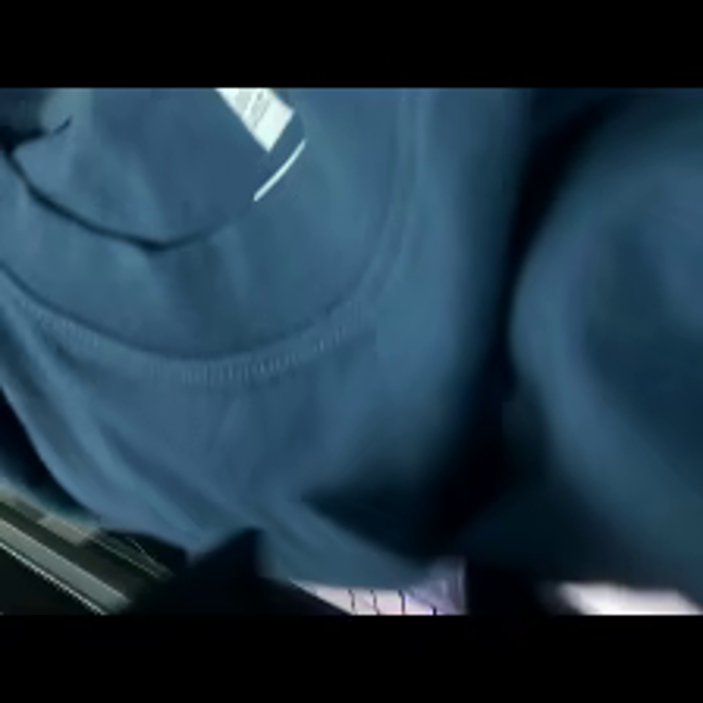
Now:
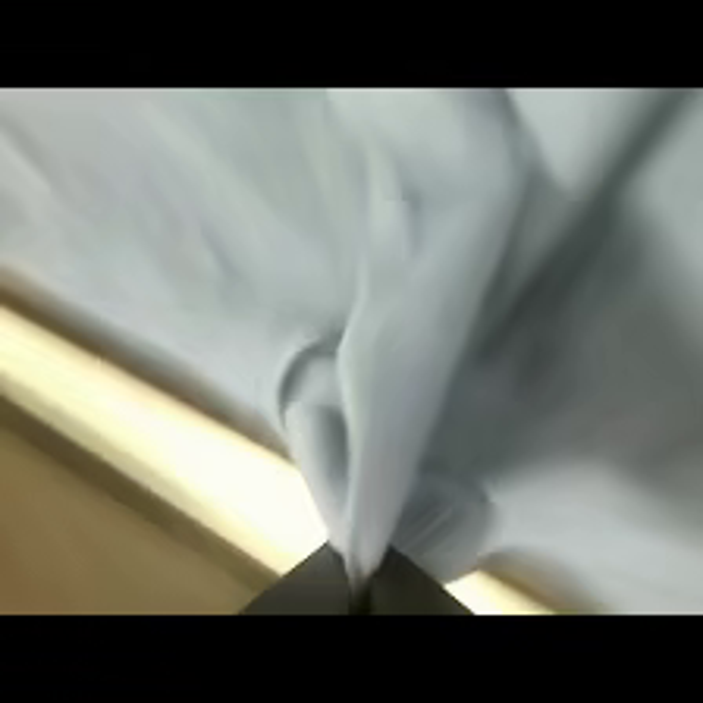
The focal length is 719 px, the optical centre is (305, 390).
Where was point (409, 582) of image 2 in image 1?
on the gripper
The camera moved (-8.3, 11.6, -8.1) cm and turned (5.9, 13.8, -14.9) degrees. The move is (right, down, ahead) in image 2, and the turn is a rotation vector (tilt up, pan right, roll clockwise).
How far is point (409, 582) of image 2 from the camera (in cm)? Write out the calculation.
In image 1: it moves with the camera, so can't triangulate
Depth by eye ≈ 12.8 cm
